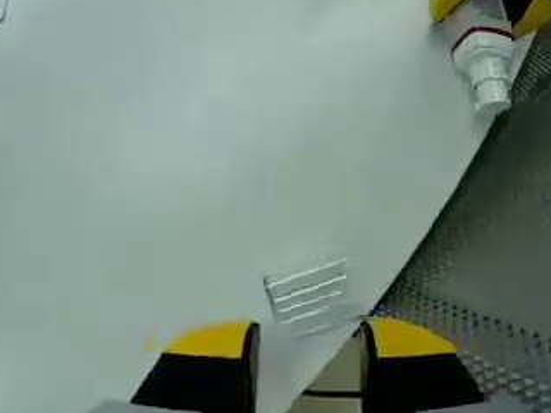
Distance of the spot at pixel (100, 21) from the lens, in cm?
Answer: 16.4 cm
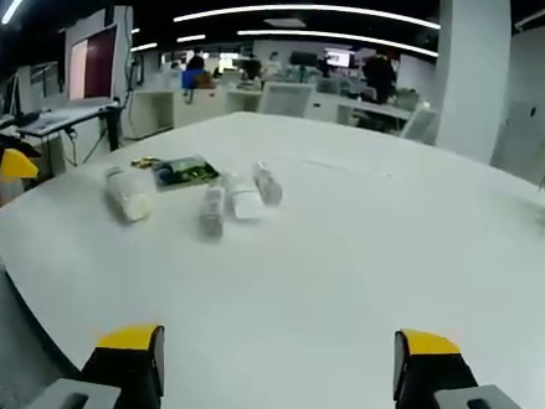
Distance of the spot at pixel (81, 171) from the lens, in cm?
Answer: 51.0 cm
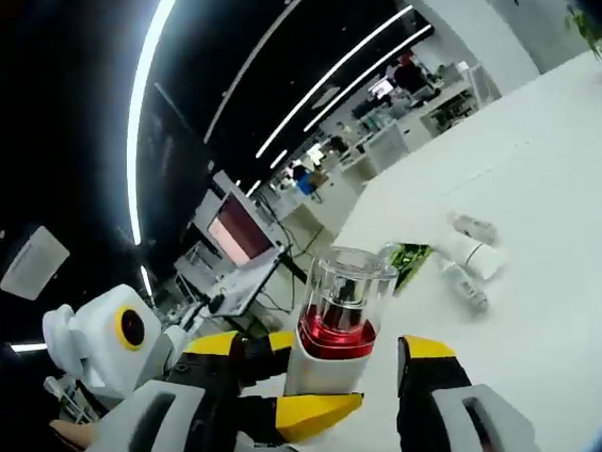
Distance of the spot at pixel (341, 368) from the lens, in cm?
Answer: 9.3 cm
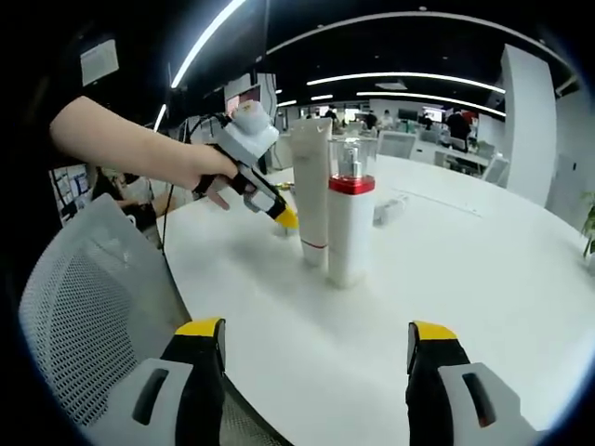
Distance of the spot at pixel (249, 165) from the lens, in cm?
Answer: 24.2 cm
